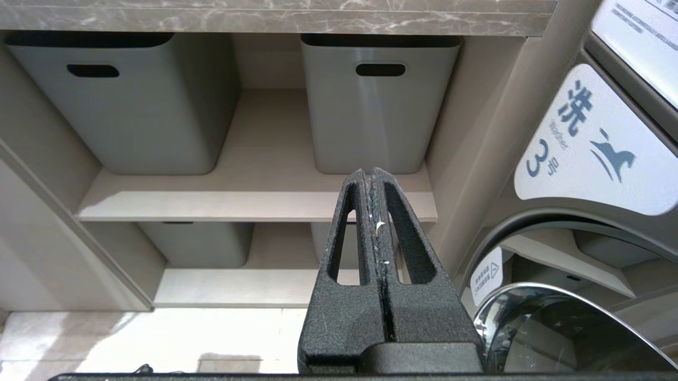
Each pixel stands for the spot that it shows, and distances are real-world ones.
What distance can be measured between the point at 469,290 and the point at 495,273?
93 millimetres

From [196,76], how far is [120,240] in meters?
0.447

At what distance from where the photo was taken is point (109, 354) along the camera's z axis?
887 mm

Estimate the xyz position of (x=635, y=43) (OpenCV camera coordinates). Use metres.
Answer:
(0.199, -0.098, 0.228)

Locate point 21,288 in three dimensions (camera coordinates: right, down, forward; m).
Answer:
(-0.780, 0.243, 0.825)

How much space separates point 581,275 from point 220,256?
0.873 meters

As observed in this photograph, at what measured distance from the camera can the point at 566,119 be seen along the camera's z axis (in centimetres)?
29.3

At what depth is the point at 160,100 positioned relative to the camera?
1.865 feet

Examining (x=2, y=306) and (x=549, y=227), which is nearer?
(x=549, y=227)

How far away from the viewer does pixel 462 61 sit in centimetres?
52.3

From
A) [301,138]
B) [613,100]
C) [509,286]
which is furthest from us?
[301,138]

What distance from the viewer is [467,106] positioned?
20.00 inches

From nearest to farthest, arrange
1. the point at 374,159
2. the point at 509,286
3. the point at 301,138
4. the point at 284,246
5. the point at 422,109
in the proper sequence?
1. the point at 509,286
2. the point at 422,109
3. the point at 374,159
4. the point at 301,138
5. the point at 284,246

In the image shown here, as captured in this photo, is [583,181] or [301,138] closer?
[583,181]

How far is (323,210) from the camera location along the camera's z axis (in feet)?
2.225

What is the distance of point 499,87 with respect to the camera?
41.2cm

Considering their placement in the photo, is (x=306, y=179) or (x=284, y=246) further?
(x=284, y=246)

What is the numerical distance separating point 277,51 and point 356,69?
392 millimetres

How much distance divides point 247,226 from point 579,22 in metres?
0.884

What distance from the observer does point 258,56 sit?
2.842 feet

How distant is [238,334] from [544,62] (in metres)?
0.926

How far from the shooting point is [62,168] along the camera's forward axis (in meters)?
0.622

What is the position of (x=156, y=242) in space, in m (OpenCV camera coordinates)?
(-0.487, 0.141, 0.896)
